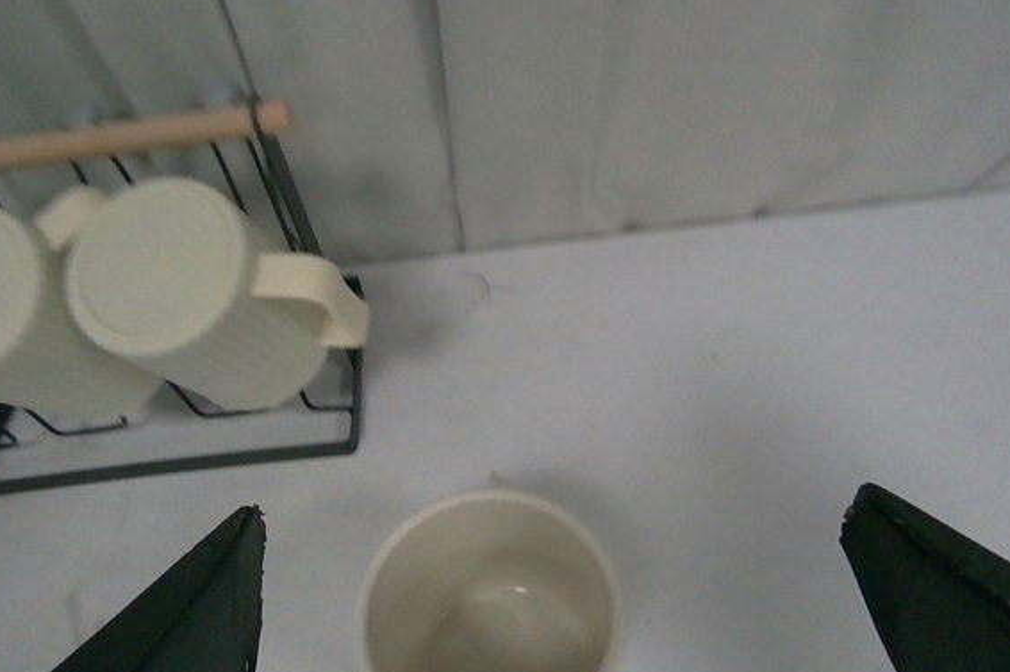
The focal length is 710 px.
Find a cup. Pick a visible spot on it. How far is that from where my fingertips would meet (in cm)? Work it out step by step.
Where the fingertips would meet: pixel (522, 510), depth ≈ 10.0 cm
Cup: pixel (491, 596), depth ≈ 33.6 cm
Ahead = object depth − fingertip depth = 33.6 − 10.0 = 23.6 cm
Right of the fingertips ≈ 0.4 cm
Down from the fingertips ≈ 9.4 cm
Straight-line distance = √(ahead² + right² + down²) = √(23.6² + 0.4² + 9.4²) = 25.4 cm
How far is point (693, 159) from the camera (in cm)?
41.9
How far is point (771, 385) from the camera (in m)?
0.393
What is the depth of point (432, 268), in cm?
48.3
